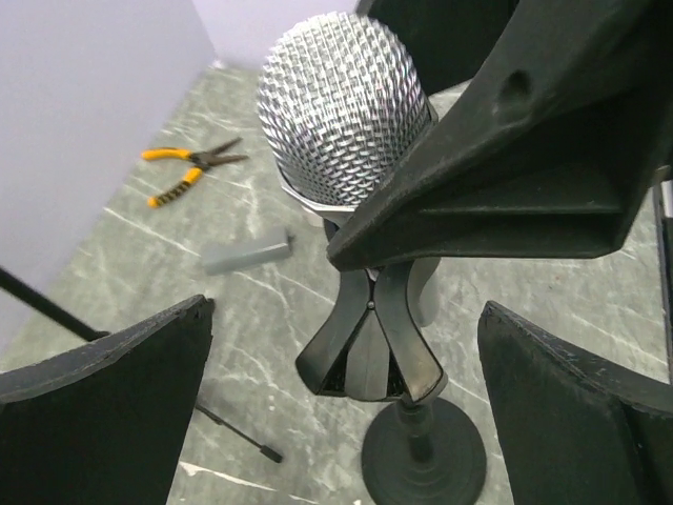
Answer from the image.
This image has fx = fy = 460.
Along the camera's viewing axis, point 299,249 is 557 millimeters out.
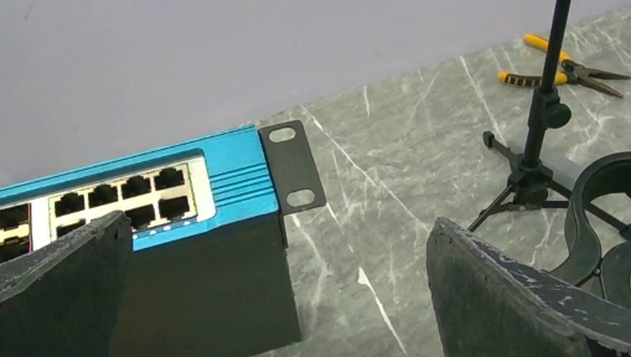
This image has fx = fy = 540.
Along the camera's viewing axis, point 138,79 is 626 millimeters out.
